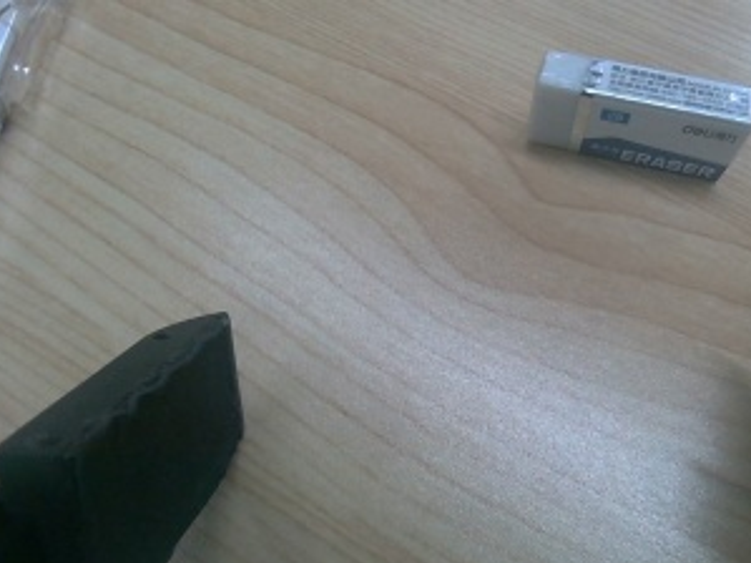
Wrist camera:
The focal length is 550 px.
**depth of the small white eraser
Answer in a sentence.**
That's 11.0 cm.

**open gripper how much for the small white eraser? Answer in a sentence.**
I'd say 2.0 cm.

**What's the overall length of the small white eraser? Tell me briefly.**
Looks like 4.3 cm.

